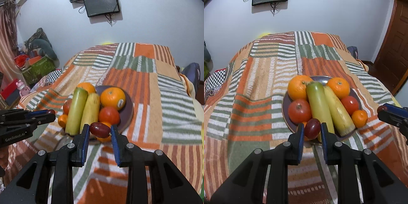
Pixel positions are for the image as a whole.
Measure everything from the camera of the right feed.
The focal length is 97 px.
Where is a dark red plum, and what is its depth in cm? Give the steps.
Location: (312, 128)
Opposite edges: (308, 138), (317, 119)
Size in the image = sqrt((317 - 308)^2 + (138 - 119)^2) = 21 px
Actual size ≈ 2.6 cm
Distance from the camera = focal length * actual size / size in the image = 97 * 2.6 / 21 = 12.0 cm
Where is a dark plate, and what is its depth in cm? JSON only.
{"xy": [320, 79], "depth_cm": 27.1}
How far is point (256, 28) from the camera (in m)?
0.73
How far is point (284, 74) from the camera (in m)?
0.29
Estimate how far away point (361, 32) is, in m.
1.19
